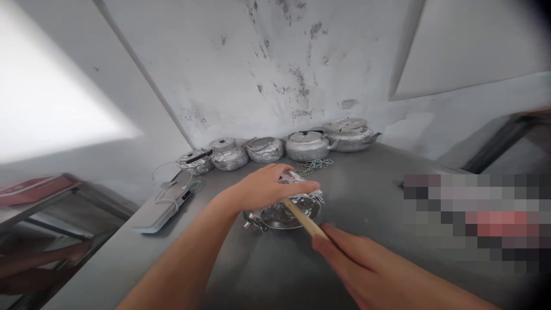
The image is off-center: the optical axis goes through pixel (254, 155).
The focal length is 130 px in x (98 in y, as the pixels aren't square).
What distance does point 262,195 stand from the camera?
17.6 centimetres

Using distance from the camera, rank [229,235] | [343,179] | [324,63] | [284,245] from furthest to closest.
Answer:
[324,63] → [343,179] → [229,235] → [284,245]

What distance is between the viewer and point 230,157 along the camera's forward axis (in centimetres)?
49.6

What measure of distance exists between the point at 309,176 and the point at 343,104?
15.36 inches

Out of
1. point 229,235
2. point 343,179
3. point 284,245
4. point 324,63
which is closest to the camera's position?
point 284,245

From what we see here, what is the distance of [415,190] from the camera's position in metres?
0.328

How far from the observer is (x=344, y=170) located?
38.4cm

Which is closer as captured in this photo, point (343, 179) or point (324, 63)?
point (343, 179)

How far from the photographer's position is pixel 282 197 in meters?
0.178

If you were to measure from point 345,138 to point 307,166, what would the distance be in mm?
169

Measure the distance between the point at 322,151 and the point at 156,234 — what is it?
554 mm

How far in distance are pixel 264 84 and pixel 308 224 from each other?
1.761 ft

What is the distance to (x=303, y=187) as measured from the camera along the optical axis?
0.185m

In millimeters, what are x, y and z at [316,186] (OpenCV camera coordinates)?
(89, 59, 193)

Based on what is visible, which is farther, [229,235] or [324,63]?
[324,63]

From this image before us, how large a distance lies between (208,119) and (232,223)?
52.1 centimetres

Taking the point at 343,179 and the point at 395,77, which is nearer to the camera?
the point at 343,179

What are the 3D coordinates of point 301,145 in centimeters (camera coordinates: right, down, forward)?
(15.1, -4.7, 43.6)

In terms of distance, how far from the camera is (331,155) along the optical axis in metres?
0.477

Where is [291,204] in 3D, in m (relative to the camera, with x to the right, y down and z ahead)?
(0.065, 0.114, 0.239)

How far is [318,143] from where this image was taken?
42.2 centimetres

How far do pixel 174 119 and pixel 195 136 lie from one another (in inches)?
4.62

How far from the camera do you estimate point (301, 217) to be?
21.3 centimetres
